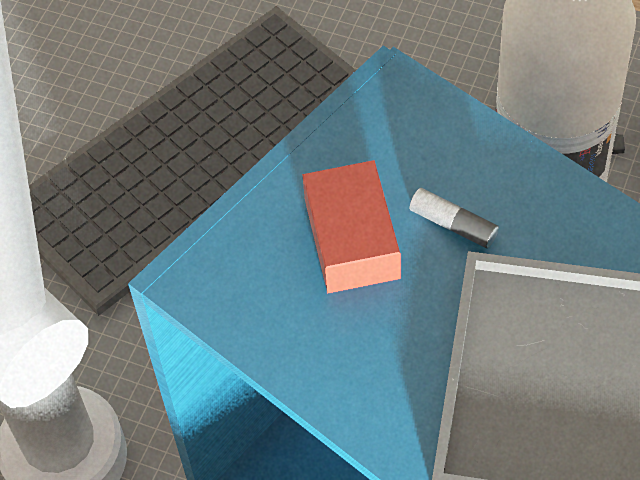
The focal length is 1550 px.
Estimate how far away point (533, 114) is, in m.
1.062
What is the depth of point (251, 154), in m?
1.254
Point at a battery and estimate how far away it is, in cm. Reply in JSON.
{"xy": [454, 217], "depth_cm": 86.1}
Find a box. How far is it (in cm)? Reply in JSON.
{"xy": [351, 226], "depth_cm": 84.4}
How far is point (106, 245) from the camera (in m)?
1.210
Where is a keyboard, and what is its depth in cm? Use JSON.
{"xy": [177, 155], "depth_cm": 125.7}
